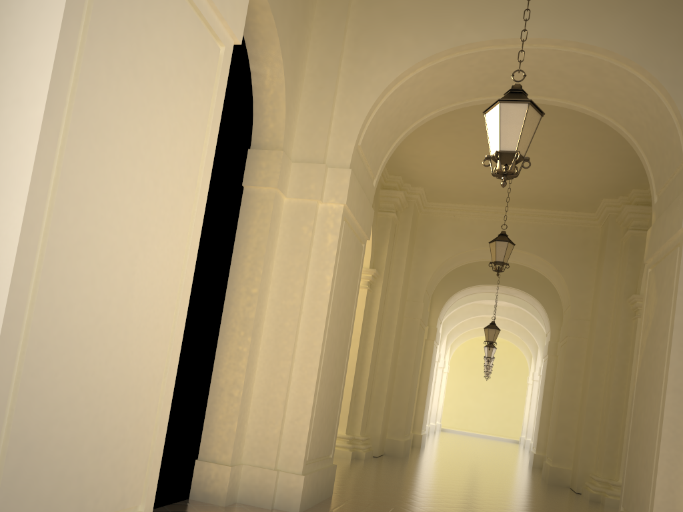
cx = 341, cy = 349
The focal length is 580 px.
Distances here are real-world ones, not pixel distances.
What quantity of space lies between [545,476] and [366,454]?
477cm

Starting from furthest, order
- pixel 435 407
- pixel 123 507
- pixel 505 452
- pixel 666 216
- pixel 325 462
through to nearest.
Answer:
pixel 435 407
pixel 505 452
pixel 325 462
pixel 666 216
pixel 123 507

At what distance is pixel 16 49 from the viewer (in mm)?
2457

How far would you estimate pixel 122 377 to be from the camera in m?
3.13

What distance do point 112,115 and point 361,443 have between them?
1118 cm

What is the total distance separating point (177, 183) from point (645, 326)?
5.82m

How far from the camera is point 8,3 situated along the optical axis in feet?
8.19

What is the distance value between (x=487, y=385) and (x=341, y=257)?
34954 mm

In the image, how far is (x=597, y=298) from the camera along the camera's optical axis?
13370mm

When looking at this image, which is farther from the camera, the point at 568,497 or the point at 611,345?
the point at 611,345

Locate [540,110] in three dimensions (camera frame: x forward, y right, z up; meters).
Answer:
(4.79, 1.63, 1.96)

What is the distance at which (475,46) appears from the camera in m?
6.73

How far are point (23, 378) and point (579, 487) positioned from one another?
12572 mm

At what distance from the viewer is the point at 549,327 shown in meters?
18.6

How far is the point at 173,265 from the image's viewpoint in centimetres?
348

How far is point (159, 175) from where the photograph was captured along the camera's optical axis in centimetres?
321

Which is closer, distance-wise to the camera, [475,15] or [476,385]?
[475,15]

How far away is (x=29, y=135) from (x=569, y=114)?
9527mm

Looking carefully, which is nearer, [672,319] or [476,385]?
[672,319]

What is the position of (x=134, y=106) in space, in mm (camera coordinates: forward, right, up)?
(2936, -1041, 1221)

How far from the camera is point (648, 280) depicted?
23.3 ft

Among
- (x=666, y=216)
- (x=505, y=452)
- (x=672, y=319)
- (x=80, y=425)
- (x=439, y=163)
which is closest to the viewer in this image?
(x=80, y=425)

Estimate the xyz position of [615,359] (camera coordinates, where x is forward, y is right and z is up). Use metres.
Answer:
(12.26, 5.75, -0.22)
